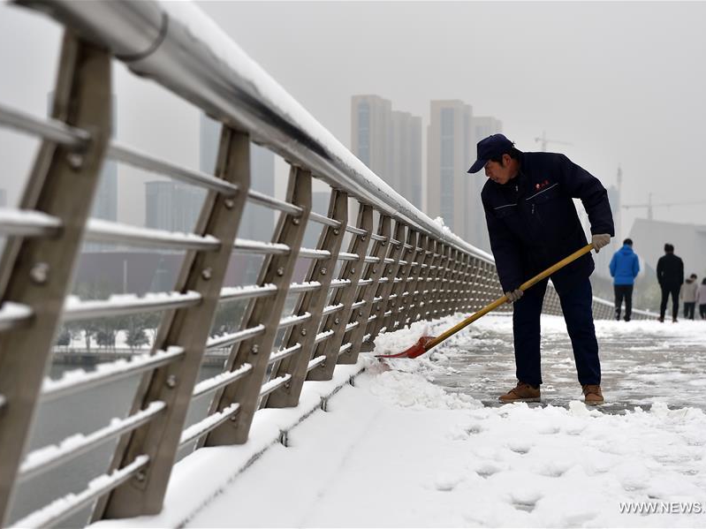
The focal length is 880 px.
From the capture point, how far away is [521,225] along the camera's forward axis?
5.53 metres

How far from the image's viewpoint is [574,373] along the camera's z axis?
7028mm

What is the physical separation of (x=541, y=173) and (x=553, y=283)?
2.86 feet

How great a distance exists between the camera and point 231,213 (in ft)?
7.80

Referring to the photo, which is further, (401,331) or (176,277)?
(401,331)

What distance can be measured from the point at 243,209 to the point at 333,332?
248cm

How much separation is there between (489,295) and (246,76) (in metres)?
18.2

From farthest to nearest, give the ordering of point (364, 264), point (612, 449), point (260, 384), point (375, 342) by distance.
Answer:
point (375, 342) → point (364, 264) → point (612, 449) → point (260, 384)

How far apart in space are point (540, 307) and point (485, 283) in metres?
12.7

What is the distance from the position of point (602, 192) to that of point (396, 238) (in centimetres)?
195

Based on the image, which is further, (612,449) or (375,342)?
(375,342)

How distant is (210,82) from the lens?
196cm

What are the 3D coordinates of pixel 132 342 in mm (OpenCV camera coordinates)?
(-645, 228, 2587)

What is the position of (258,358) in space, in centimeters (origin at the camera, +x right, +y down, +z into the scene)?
(-33, 33, 306)

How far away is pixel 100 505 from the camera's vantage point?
7.17 ft

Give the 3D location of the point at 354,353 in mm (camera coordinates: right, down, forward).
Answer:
(12, 579, 5723)

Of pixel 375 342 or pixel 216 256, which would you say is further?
pixel 375 342

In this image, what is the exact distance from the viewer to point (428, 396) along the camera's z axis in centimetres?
503

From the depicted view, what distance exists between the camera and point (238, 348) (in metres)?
3.09

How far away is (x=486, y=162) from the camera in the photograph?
5.24 metres

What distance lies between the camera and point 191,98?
2.01 m

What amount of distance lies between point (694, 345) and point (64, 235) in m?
10.2

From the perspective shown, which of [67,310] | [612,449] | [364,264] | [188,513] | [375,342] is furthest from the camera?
[375,342]
